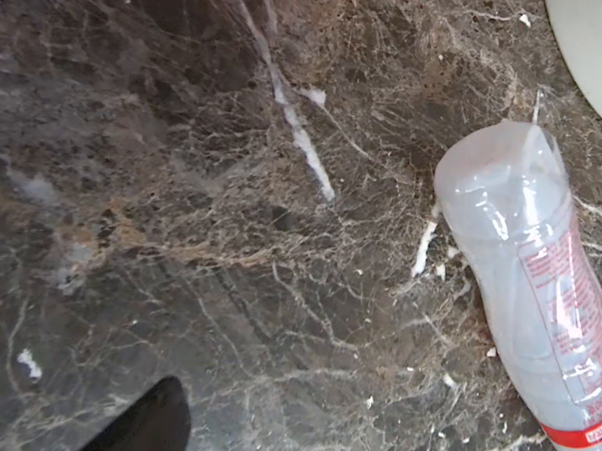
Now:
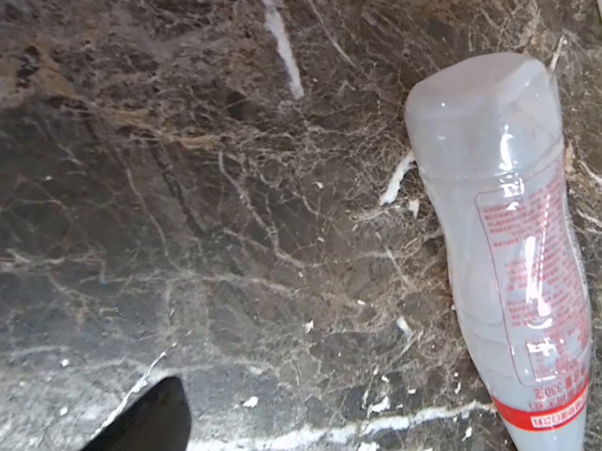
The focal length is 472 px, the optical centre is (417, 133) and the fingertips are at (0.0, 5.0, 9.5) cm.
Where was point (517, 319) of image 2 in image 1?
[565, 347]
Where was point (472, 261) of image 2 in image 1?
[517, 306]
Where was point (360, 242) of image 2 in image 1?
[401, 314]
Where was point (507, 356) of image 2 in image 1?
[559, 382]
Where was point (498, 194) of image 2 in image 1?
[535, 243]
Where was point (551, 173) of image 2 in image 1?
[569, 215]
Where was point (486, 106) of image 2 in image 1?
[514, 172]
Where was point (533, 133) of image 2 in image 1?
[552, 185]
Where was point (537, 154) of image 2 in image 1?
[557, 202]
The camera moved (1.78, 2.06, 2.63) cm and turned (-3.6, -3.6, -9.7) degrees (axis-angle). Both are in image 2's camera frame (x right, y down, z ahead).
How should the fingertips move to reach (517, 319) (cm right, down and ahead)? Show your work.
Match in image 1: (565, 347)
Lens distortion: small, but non-square pixels can throw off triangulation
Depth by eye ≈ 17.6 cm
Right of the camera ≈ 3.8 cm
Down from the camera ≈ 6.5 cm
Offset = (right, down, depth) - fingertips = (3.8, 6.5, 17.6) - (0.0, 5.0, 9.5) = (3.8, 1.5, 8.1) cm
Would closing now pinch that exact spot? no
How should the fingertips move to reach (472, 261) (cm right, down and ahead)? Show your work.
Match in image 1: (517, 306)
Lens distortion: small, but non-square pixels can throw off triangulation
Depth by eye ≈ 17.6 cm
Right of the camera ≈ 2.1 cm
Down from the camera ≈ 4.5 cm
Offset = (right, down, depth) - fingertips = (2.1, 4.5, 17.6) - (0.0, 5.0, 9.5) = (2.1, -0.5, 8.1) cm
Would closing now pinch that exact spot? no
